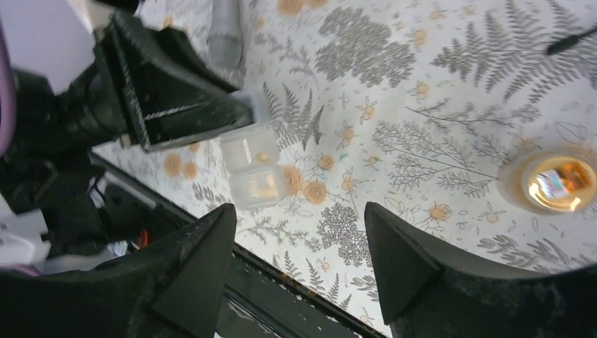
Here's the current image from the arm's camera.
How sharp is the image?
Somewhat soft and blurry

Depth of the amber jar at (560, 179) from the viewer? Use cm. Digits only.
20.0

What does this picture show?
It shows a table with a plant-patterned covering seen from above, with dark gripper fingers at the bottom, a black gripper at a pale translucent object on the left, and a small round container with an amber top on the right.

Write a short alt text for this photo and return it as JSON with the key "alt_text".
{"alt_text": "Wrist-camera view of dark gripper fingers above a table covered in a fern and flower pattern, with a black gripper at the upper left and a round amber container at the right."}

